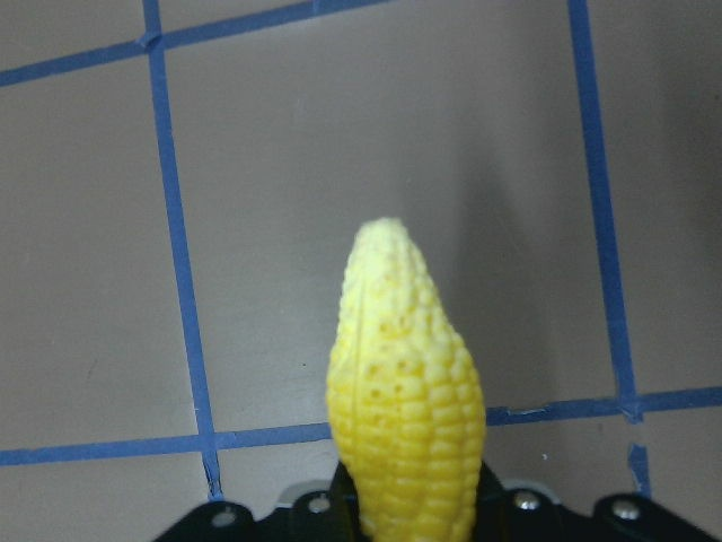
Question: How far would my fingertips travel in a straight line to get to the corn?
Answer: 0.04 m.

